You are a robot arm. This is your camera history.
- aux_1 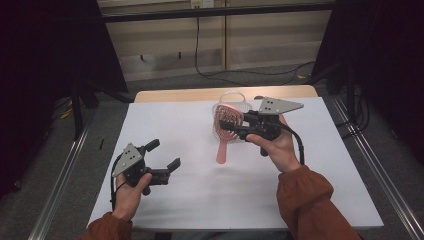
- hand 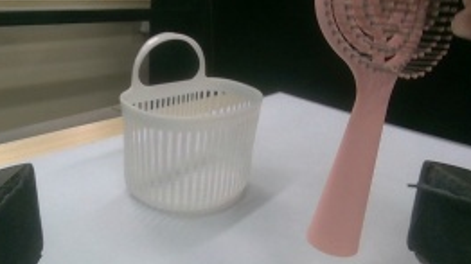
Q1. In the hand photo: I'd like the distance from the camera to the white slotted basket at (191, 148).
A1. 309mm

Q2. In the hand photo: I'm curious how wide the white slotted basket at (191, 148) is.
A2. 117mm

